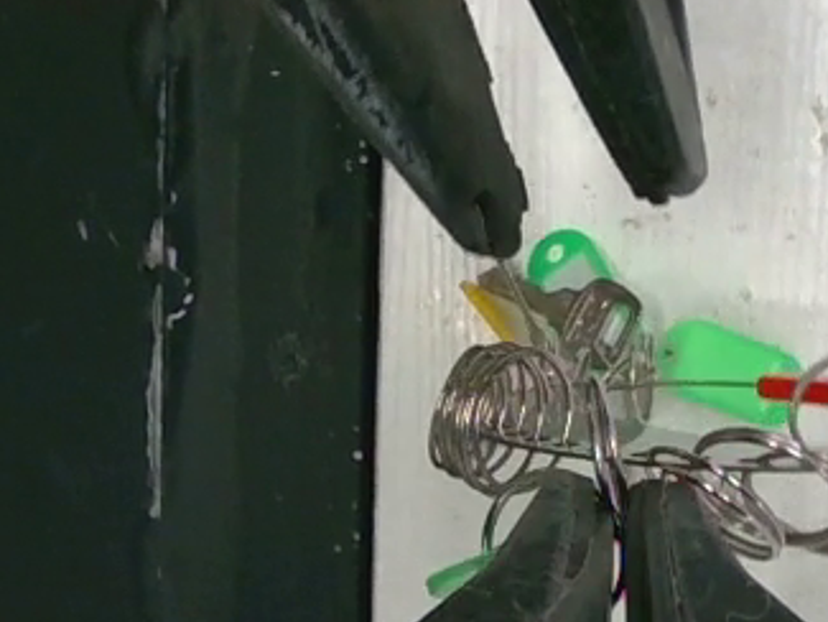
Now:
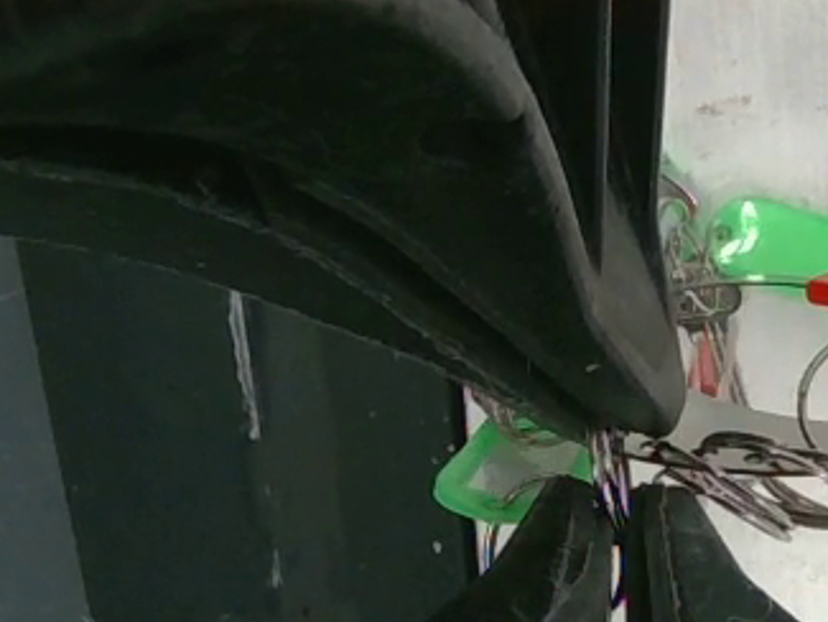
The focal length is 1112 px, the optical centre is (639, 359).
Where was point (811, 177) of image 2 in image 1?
[722, 289]
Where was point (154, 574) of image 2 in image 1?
out of view
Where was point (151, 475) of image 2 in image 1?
[36, 552]
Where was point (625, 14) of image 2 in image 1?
moved
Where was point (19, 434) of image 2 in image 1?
out of view
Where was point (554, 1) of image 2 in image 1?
moved
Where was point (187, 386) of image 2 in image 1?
[90, 459]
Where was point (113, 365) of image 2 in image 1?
[15, 434]
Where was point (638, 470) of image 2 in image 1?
moved
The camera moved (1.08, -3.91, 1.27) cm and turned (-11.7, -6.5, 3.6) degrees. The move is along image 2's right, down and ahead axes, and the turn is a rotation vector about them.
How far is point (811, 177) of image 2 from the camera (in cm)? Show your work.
In image 1: (722, 289)
Lens distortion: small
Corrected for the turn = (722, 289) rotated by (11.7, 6.5, -3.6) degrees = (844, 42)
Shift in y = 42 - 177 = -135 px
Pixels from centre = 42 - 359 = -317 px
Depth = (focal length * move down - pixels from centre * move ahead) / shift = (1112 * (-3.91) - (-317) * 1.27) / (-135) = (-4347.92 - (-402.59)) / (-135) = -3945.33 / (-135) = 29.2 cm
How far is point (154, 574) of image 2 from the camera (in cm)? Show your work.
In image 1: out of view, so can't triangulate
Depth ≈ 36.2 cm
